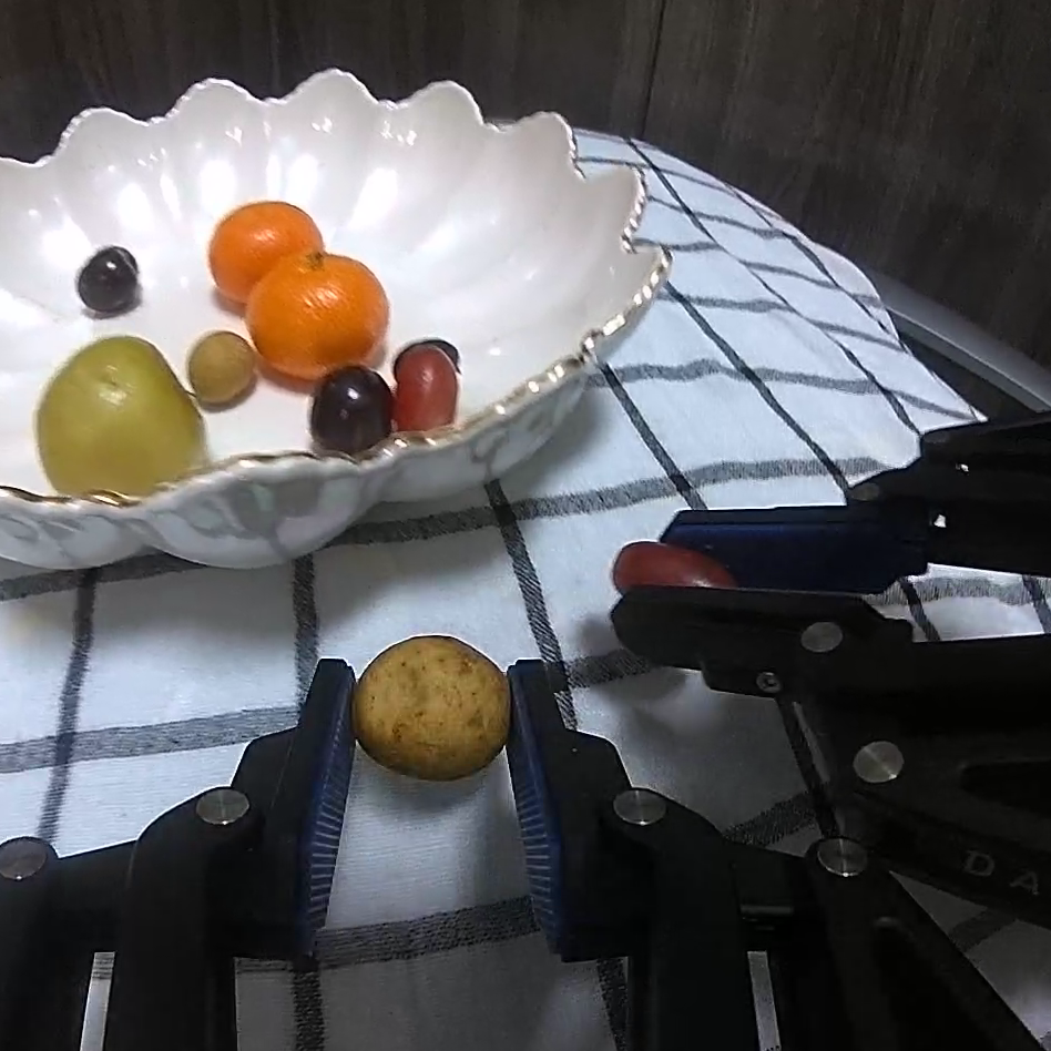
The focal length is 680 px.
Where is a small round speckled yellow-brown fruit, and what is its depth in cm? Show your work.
Position in the image: (432, 703)
Edges: (431, 635), (431, 781)
Span in the image = 781 - 635 = 146 px
Real span: about 2.5 cm
Depth = focal length * real span / span in the image = 680 * 2.5 / 146 = 11.6 cm
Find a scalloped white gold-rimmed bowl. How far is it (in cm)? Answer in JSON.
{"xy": [527, 196], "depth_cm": 25.2}
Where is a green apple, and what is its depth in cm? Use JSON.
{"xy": [121, 415], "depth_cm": 15.5}
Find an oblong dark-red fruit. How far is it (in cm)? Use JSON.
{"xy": [671, 569], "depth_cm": 13.8}
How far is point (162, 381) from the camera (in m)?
0.163
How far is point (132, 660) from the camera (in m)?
0.161
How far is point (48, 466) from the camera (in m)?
0.156
